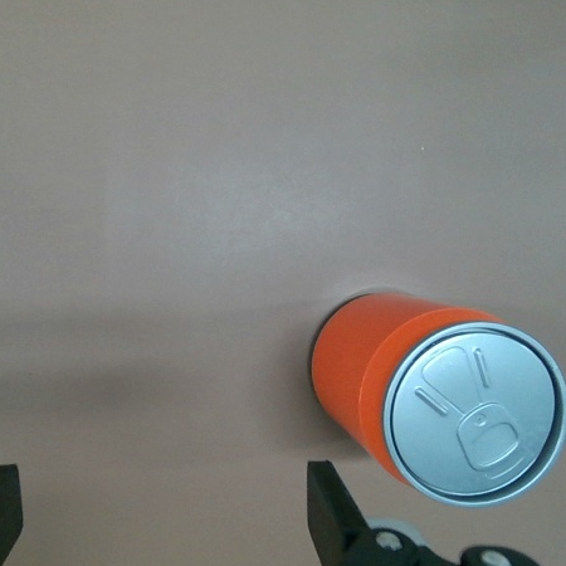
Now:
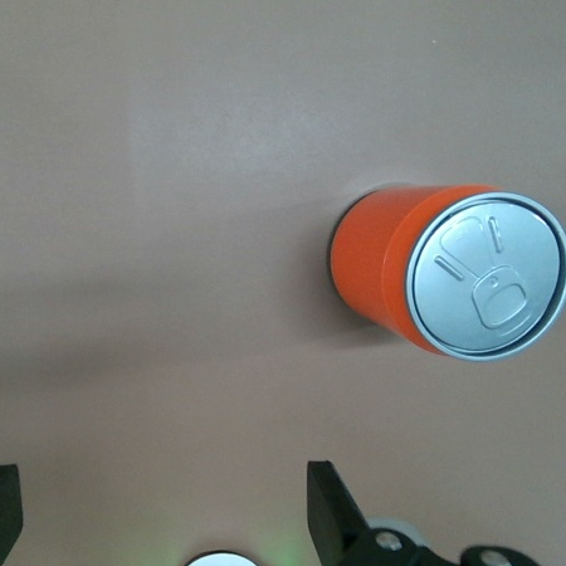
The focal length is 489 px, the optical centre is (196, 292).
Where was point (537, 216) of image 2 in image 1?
[529, 351]
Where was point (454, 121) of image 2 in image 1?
[445, 227]
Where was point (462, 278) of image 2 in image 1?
[445, 413]
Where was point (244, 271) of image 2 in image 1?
[219, 372]
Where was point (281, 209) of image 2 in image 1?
[260, 309]
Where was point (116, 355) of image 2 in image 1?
[76, 454]
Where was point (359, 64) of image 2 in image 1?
[346, 167]
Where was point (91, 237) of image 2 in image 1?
[58, 328]
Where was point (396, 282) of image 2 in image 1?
[374, 410]
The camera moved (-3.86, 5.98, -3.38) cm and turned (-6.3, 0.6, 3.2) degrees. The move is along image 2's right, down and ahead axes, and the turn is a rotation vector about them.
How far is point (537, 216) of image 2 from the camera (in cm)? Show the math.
Match in image 1: (529, 351)
Lens distortion: small
Corrected for the turn = (529, 351) rotated by (6.3, -0.6, -3.2) degrees = (521, 278)
Parallax in y = 278 − 216 = 62 px
Pixels from centre = 278 − 292 = -14 px
Depth = (focal length × move down − pixels from centre × move ahead) / parallax = (489 × 5.98 − (-14) × (-3.38)) / 62 = (2924.22 − 47.32) / 62 = 2876.9 / 62 = 46.4 cm
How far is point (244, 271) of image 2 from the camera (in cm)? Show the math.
Match in image 1: (219, 372)
Lens distortion: small
Corrected for the turn = (219, 372) rotated by (6.3, -0.6, -3.2) degrees = (217, 316)
Parallax in y = 316 − 271 = 45 px
Pixels from centre = 316 − 292 = 24 px
Depth = (focal length × move down − pixels from centre × move ahead) / parallax = (489 × 5.98 − 24 × (-3.38)) / 45 = (2924.22 − (-81.12)) / 45 = 3005.34 / 45 = 66.8 cm
